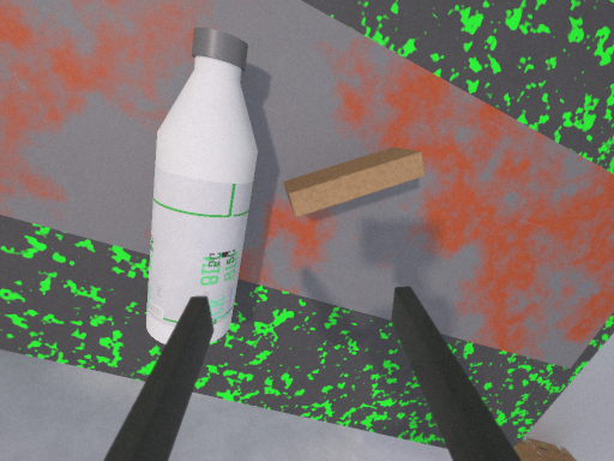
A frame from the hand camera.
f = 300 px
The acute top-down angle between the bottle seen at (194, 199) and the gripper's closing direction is 76°.
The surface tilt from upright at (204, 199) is 82°.
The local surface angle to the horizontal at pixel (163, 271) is 32°.
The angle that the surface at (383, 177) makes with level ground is 0°.
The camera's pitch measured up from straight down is 21°.
